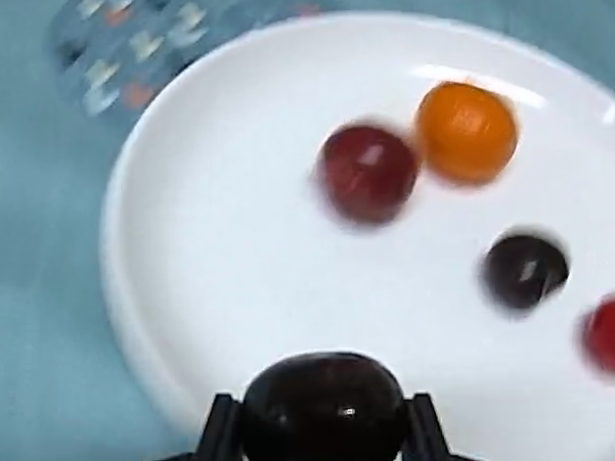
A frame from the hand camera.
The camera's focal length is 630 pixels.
[request] Which would a vertical shutter slit moving right-to-left across the frame expose last, the near-black plum near (525, 268) or the red plum near (367, 175)?
[reply] The red plum.
[request] Scanning the picture left to right like English text, which would you reach first, the red plum near (367, 175) or the orange fruit near (465, 129)?
[reply] The red plum.
[request] For a loop over y counting up from 0 in top-left-origin pixel coordinates, which is reached first, the near-black plum near (525, 268) or the red plum near (367, 175)?
[reply] The red plum.
